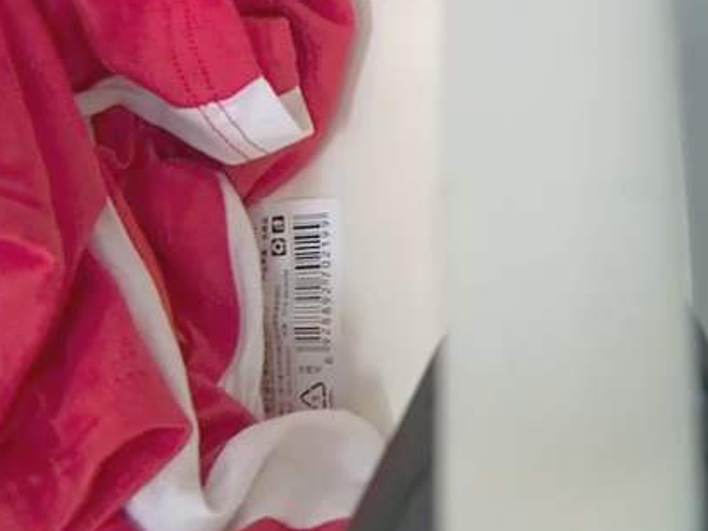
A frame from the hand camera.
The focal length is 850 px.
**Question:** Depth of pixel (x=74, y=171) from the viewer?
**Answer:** roughly 0.182 metres

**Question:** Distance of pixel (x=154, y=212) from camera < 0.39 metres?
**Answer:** yep

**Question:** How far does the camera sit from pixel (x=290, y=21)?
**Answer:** roughly 0.198 metres

